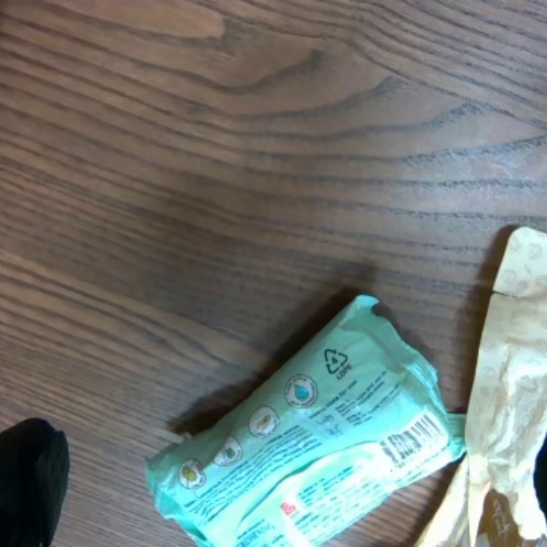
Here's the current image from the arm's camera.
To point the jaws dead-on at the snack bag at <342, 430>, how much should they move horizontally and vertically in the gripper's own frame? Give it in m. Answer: right: 0.019, then down: 0.067
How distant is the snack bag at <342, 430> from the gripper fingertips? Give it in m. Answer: 0.102
